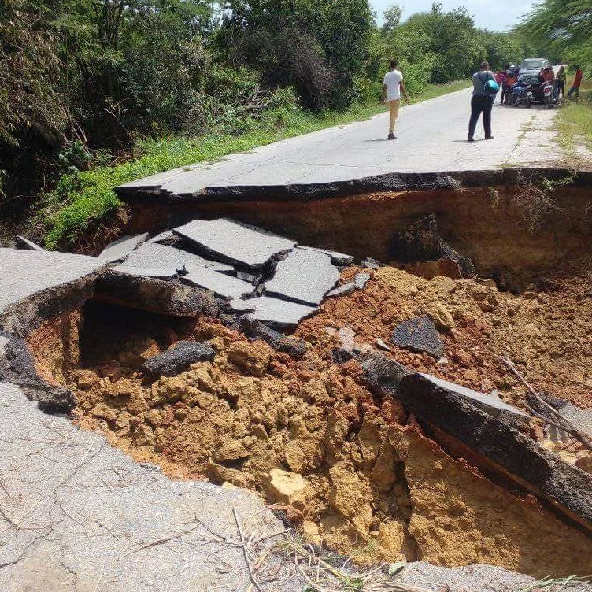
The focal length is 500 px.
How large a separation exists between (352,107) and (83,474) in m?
18.0

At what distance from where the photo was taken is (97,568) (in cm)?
195

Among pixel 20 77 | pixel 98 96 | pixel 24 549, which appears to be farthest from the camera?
pixel 98 96

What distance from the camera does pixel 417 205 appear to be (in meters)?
6.03

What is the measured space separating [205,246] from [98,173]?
5.19m

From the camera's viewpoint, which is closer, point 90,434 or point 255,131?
point 90,434

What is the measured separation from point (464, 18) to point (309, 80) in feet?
92.9

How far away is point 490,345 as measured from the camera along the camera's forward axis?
482cm

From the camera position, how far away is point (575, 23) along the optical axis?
58.1 feet

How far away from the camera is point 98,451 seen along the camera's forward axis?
263 cm

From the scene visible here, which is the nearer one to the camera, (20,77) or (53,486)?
(53,486)

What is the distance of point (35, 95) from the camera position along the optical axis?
957 centimetres

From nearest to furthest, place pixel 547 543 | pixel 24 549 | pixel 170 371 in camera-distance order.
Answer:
pixel 24 549 < pixel 547 543 < pixel 170 371

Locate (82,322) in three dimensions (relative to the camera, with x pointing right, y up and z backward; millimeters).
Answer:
(-1888, -233, -4409)

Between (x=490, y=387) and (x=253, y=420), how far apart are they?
226 cm

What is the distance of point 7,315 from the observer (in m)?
3.74

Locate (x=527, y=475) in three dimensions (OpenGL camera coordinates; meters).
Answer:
(1.16, -0.90, -2.50)

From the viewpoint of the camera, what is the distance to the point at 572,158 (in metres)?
6.08

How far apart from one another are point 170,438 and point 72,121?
9.90 m

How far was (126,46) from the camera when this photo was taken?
12.5m

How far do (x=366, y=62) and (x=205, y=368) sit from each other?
63.7 ft

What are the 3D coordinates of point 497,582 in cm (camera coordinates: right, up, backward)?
(88, -126, -218)

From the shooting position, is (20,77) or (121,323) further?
(20,77)
